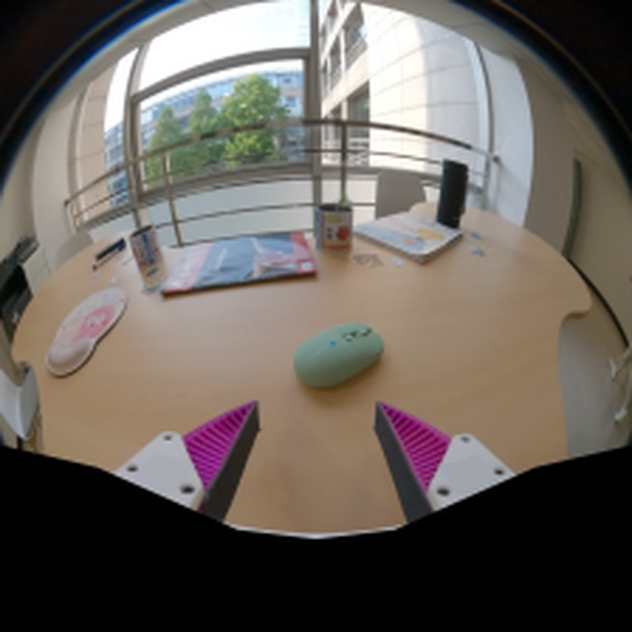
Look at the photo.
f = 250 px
Input: If you spun the picture half a turn, which of the mouse or the dark speaker would sit lower in the frame? Answer in JSON.
Output: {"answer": "the dark speaker"}
Input: Is it accurate to tell a viewer of this photo that the dark speaker sits on the right side of the mouse? Answer in JSON.
Output: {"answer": "yes"}
Input: Before grasping, the arm should get the dark speaker into the image centre. Should the camera yaw left or right? Answer in JSON.
Output: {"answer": "right"}
Input: If this photo were rotated 180 degrees, which would then sit nearer the top edge, the dark speaker or the mouse? Answer in JSON.
Output: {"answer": "the mouse"}
